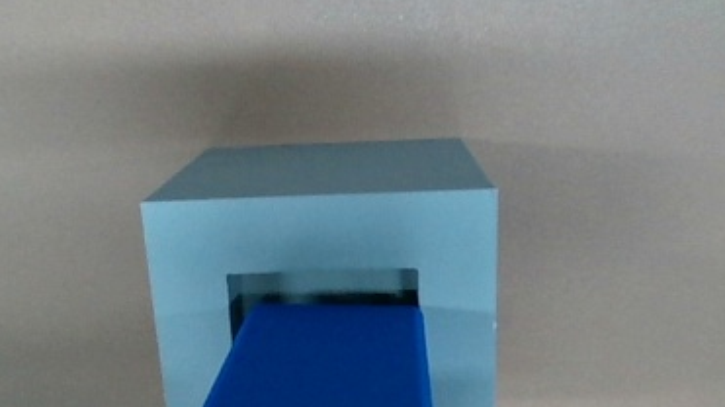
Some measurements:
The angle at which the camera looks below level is 76°.
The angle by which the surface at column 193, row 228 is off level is 3°.
